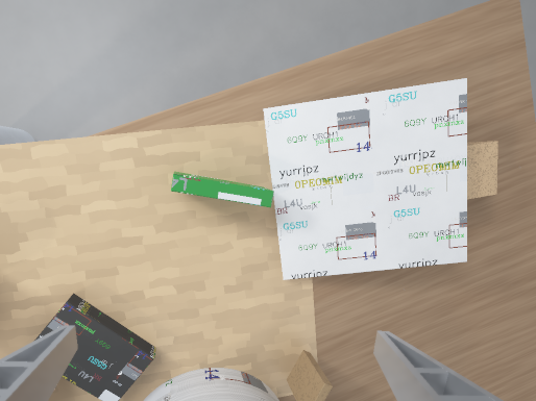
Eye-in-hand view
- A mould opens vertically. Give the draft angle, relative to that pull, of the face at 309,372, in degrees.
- ~0 degrees
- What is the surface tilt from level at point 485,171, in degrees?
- ~0 degrees
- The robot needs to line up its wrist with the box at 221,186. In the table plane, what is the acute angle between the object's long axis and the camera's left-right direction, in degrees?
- ~11 degrees
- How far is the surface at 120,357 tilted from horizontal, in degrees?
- ~0 degrees
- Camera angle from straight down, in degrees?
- ~16 degrees
